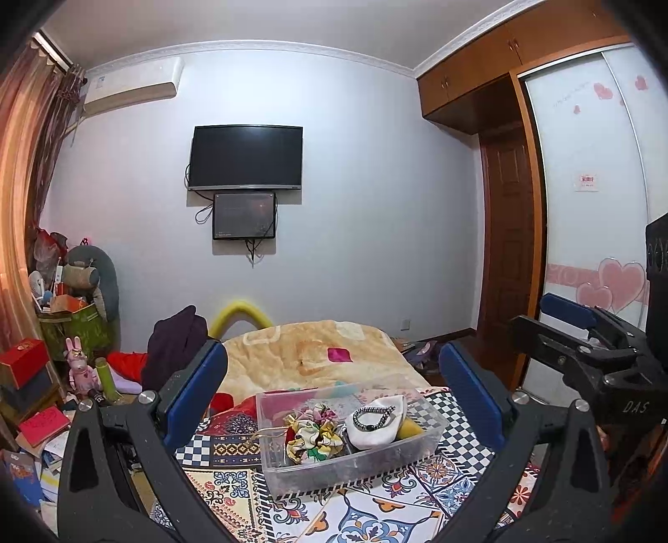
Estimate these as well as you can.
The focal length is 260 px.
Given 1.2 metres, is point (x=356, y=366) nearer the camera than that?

yes

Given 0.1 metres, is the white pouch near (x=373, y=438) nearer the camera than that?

no

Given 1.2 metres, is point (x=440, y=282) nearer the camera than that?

no

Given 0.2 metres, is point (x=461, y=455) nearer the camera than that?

no

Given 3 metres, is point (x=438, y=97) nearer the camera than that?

yes

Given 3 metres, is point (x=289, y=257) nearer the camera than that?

yes

